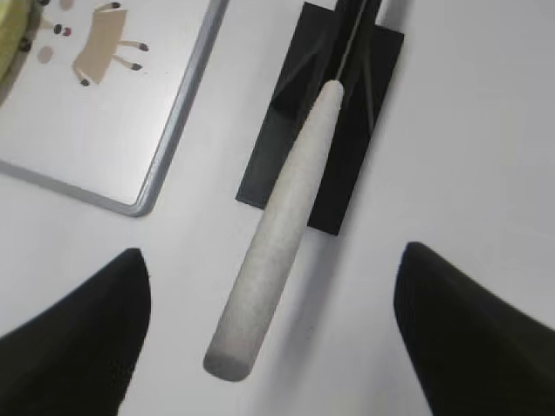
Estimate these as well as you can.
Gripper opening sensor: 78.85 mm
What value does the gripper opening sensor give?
78.85 mm
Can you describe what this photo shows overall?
A long, pale grey tapered handle lies between two dark, blurry gripper fingers, with its narrow end meeting a black part over a black rectangular object. At the upper left is the corner of a light tray or board with a grey rim and a cartoon-like print, and part of something yellow-green sits at the edge of the view.
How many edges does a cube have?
Twelve edges
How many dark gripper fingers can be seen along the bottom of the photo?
Two
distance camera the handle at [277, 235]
16.5 cm.
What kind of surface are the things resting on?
A plain white surface
